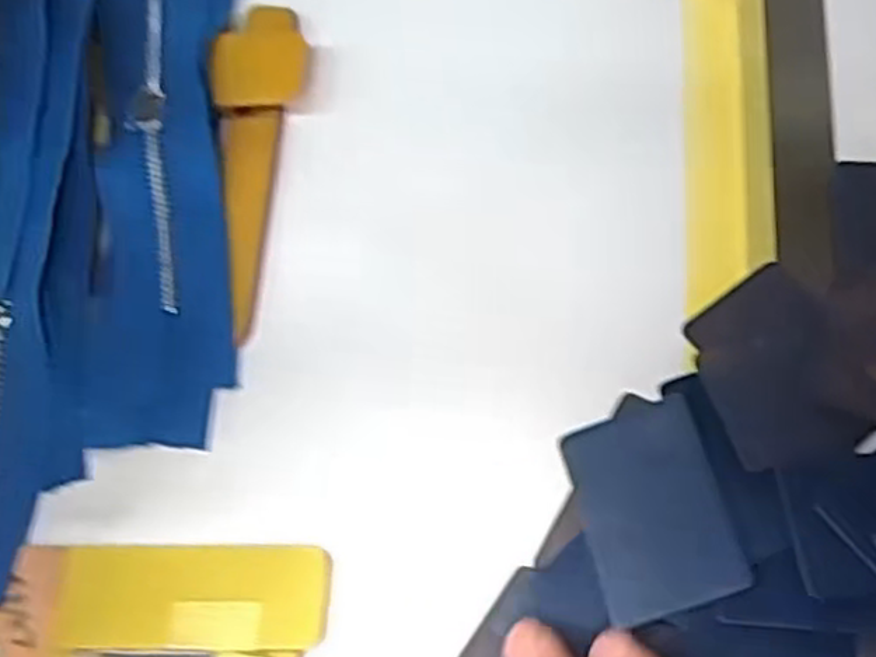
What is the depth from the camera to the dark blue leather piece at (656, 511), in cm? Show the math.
Edge pixels: (624, 401), (699, 608)
True size across the line of sight ≈ 5.5 cm
Size in pixels = sqrt((699 - 624)^2 + (608 - 401)^2) = 220 px
Focal length ≈ 990 px
Distance = focal length * true size / size in pixels = 990 * 5.5 / 220 = 24.8 cm
